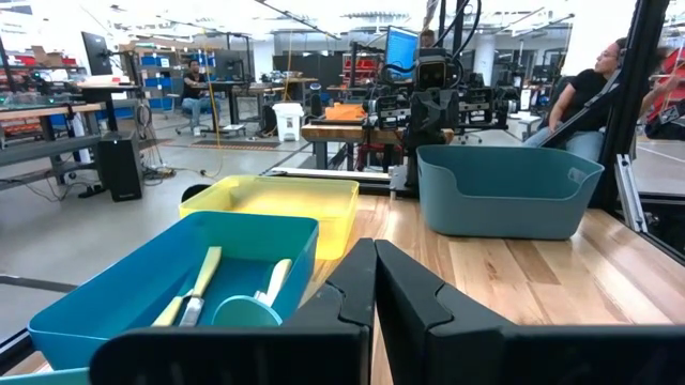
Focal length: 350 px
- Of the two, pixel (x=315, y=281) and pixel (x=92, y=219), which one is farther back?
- Pixel (x=92, y=219).
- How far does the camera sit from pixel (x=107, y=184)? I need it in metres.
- 3.27 metres.
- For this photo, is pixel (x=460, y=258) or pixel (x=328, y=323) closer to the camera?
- Pixel (x=328, y=323).
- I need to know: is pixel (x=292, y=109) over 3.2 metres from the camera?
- Yes.
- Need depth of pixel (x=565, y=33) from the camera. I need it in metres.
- 4.53 metres.
